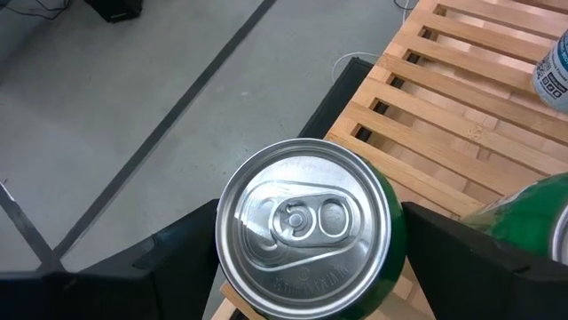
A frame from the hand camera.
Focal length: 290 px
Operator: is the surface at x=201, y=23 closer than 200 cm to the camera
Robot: yes
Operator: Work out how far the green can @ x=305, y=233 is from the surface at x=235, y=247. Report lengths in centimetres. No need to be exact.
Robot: Close to 2 cm.
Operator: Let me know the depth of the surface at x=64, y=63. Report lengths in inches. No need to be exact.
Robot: Somewhere near 74 in.
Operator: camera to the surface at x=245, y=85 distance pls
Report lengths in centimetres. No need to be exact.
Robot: 151 cm or so.
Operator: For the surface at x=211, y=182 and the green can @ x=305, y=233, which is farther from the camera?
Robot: The surface at x=211, y=182, by depth.
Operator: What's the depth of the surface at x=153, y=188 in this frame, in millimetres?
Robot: The depth is 1413 mm.
